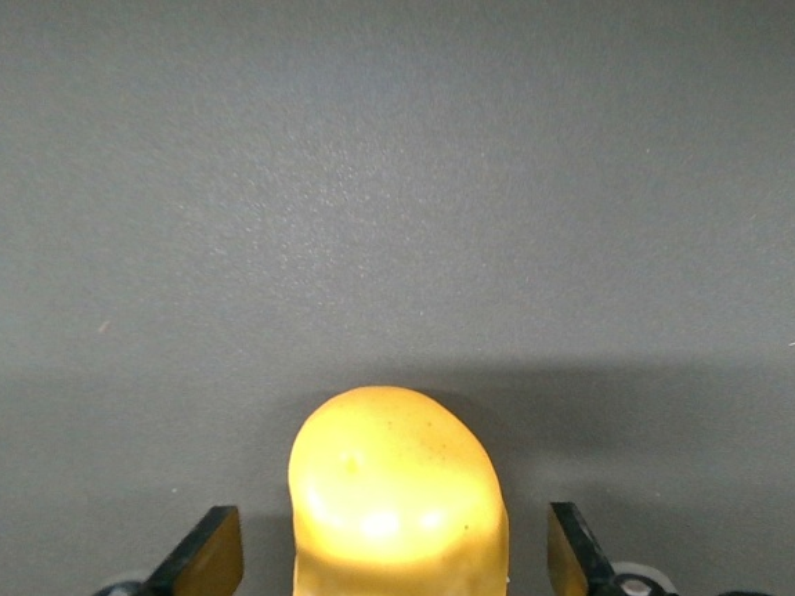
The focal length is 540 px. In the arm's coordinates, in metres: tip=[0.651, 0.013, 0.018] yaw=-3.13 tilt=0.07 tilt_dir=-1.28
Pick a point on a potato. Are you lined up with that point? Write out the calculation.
Potato: at (396, 513)
Spot straight below the gripper: (396, 540)
Error right in the picture ≈ 0.002 m
Error up in the picture ≈ 0.017 m
Picture right, in the arm's axes = (cos(yaw), sin(yaw)) = (cos(-3.13), sin(-3.13)) = (-1.000, -0.012)
Picture up, in the arm's axes = (-sin(yaw), cos(yaw)) = (0.012, -1.000)
Move = error right * picture right + error up * picture up = 0.002 * (-1.000, -0.012) + 0.017 * (0.012, -1.000) = (-0.002, -0.017) m
Target = tip + move = (0.651, 0.013) + (-0.002, -0.017) = (0.649, -0.004) m
Length of the move = sqrt((-0.002)^2 + (-0.017)^2) = 0.017 m
Lined up (within 0.02 m)? 0.017 < 0.02, so yes
